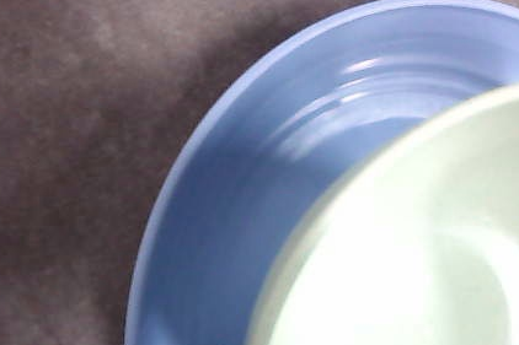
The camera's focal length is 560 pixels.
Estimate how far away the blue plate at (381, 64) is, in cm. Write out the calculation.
Real span ≈ 14.0 cm
Edges: (128, 308), (515, 9)
Span in the image = √((515 − 128)² + (308 − 9)²) = 489 px
Distance = focal length × real span / span in the image = 560 × 14.0 / 489 = 16.0 cm
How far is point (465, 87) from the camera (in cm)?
17.8
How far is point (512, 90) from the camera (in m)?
0.100
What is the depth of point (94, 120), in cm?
16.0
